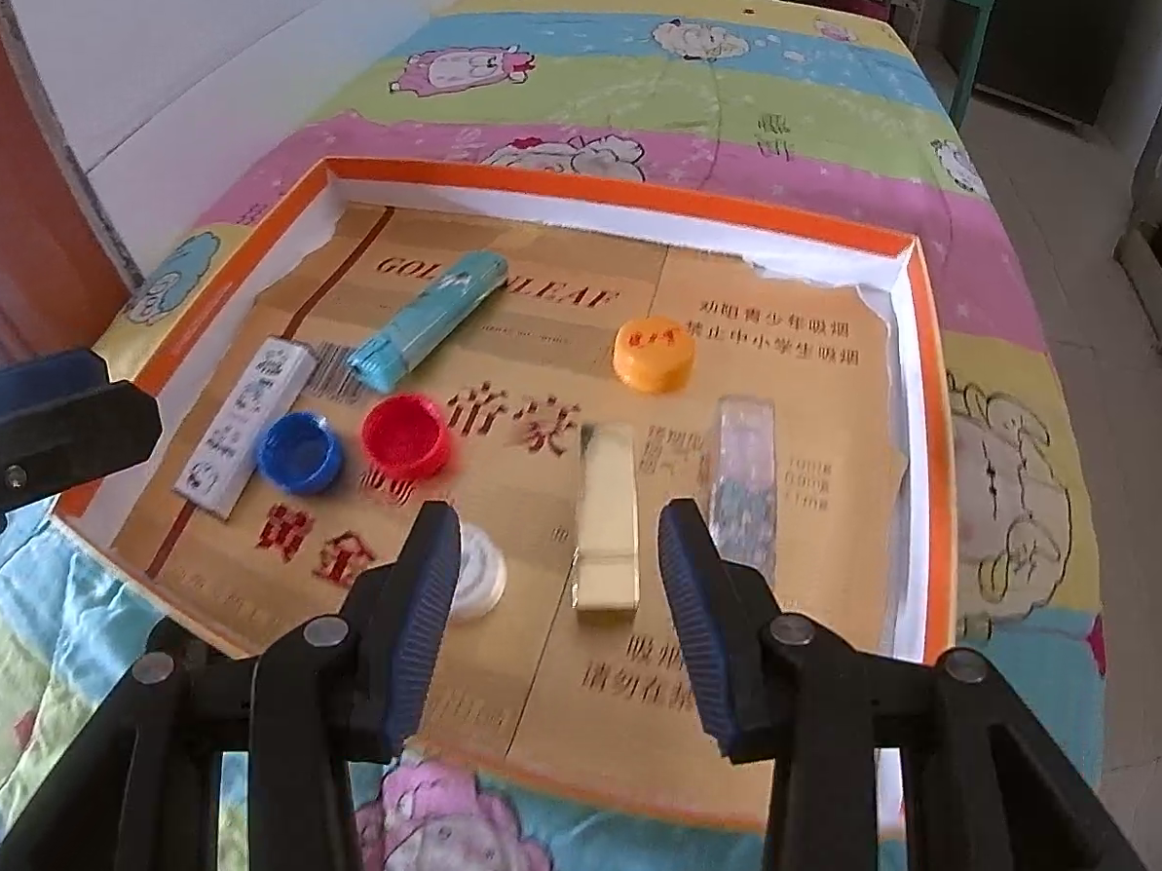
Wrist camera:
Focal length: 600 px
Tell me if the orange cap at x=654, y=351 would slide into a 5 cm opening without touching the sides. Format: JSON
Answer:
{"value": true}
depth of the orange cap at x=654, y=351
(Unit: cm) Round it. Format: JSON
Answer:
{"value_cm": 21}
